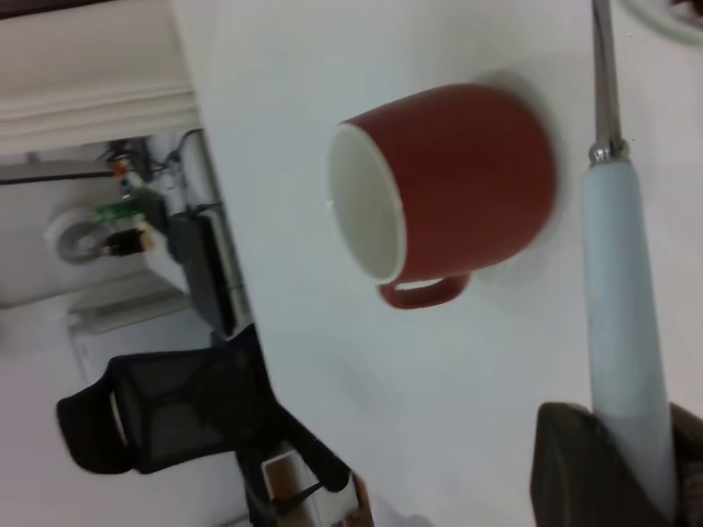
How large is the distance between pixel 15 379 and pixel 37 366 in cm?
10.1

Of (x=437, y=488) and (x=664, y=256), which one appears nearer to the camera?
(x=664, y=256)

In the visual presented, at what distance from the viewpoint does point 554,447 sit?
11.1cm

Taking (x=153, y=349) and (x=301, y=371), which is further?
(x=153, y=349)

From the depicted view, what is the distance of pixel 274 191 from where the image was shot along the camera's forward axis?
2.339ft

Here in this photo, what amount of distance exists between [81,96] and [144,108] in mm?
80

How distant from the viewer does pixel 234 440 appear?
2441mm

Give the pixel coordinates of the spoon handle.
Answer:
[624, 296]

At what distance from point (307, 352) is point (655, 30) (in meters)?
0.640

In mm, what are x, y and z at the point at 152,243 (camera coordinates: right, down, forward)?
(-653, -90, 2266)

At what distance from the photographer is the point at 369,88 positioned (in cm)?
46.0

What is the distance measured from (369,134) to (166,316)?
9.325ft

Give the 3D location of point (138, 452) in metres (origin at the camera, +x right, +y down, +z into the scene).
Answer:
(-0.720, 0.640, 2.349)

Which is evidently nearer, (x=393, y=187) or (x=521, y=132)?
(x=393, y=187)

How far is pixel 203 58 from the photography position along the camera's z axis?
0.806 m

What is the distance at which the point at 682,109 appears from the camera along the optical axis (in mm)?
251

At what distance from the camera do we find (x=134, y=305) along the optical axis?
3.075m

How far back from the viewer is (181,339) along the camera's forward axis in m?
3.040
